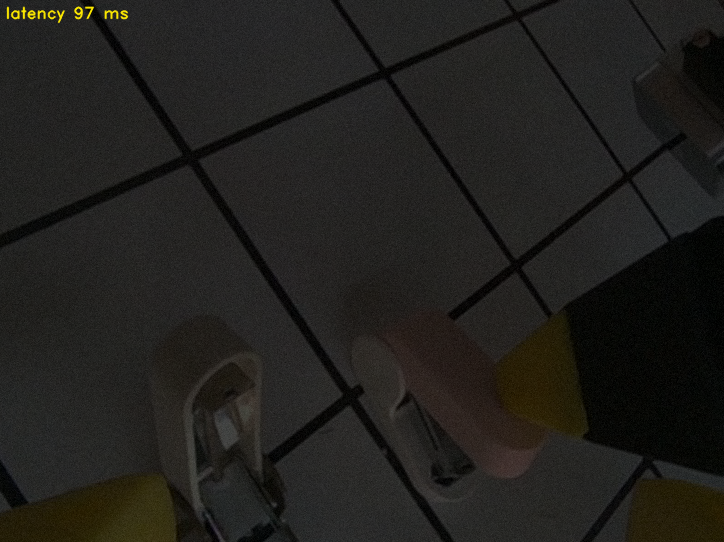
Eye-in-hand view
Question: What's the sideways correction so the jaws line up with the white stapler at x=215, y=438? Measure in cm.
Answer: Just about 4.4 cm left.

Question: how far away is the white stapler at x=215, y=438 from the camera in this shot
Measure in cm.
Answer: Roughly 17.6 cm from the viewpoint.

